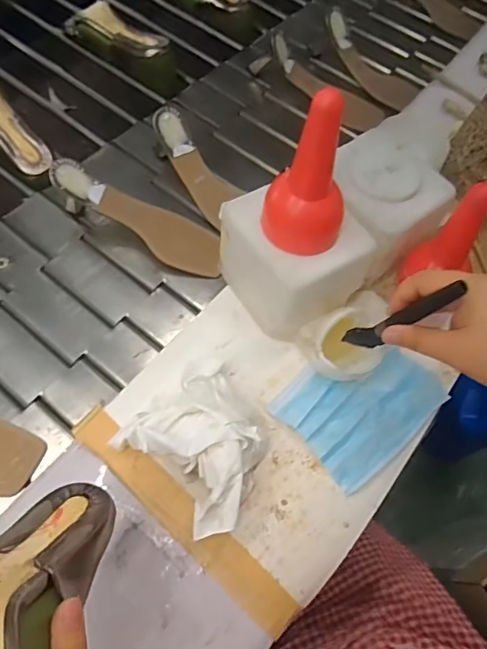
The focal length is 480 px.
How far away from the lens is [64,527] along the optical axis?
31.3 centimetres

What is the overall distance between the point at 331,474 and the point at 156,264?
326 mm

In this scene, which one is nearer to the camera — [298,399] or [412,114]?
[298,399]

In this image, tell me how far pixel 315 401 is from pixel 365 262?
143 mm

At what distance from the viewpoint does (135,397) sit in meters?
0.468

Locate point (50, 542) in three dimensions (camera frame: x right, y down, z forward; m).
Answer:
(-0.119, 0.135, 0.297)

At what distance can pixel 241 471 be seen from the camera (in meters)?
0.396

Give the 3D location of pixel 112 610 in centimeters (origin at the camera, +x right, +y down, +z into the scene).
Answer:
(-10.5, 23.0, 38.4)

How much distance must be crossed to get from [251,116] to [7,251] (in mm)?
404

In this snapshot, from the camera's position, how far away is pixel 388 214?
0.446 meters

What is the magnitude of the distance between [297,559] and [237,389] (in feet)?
0.527

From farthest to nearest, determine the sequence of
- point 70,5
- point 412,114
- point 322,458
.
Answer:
1. point 70,5
2. point 412,114
3. point 322,458

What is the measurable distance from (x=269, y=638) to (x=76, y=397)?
0.989ft

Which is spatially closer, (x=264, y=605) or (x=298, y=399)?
(x=264, y=605)

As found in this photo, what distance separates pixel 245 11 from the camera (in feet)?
2.610

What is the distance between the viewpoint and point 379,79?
756 millimetres

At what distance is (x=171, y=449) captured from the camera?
1.309ft

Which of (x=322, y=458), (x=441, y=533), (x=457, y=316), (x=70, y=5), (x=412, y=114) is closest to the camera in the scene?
(x=457, y=316)

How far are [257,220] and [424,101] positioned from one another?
41.4cm

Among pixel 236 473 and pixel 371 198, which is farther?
pixel 371 198

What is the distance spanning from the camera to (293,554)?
0.410 meters

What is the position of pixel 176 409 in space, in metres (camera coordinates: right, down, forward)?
(-0.059, 0.076, 0.426)

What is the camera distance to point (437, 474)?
1.138 m
